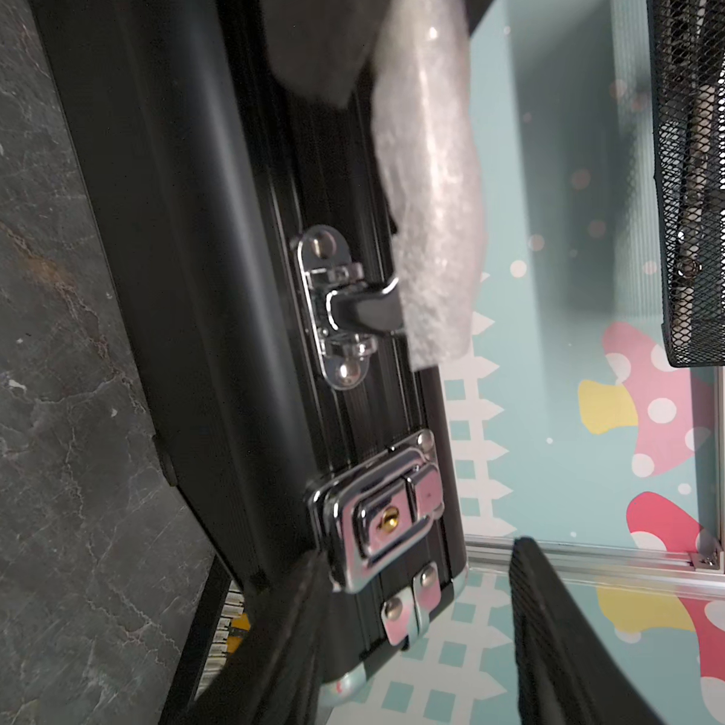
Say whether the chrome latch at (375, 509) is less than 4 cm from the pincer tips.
yep

